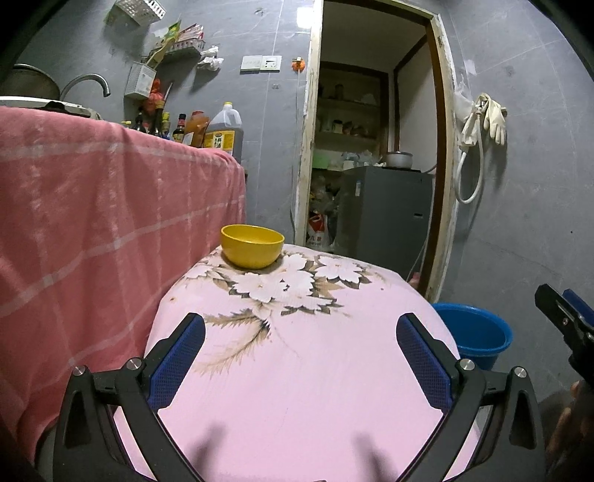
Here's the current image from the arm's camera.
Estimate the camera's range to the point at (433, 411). 14.8 centimeters
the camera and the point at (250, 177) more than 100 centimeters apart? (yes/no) no
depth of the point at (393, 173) 121.0 centimeters
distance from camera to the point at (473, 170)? 81.1 centimeters
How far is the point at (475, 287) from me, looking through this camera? 81.5 centimeters
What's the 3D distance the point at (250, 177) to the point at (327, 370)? 79.6 centimeters
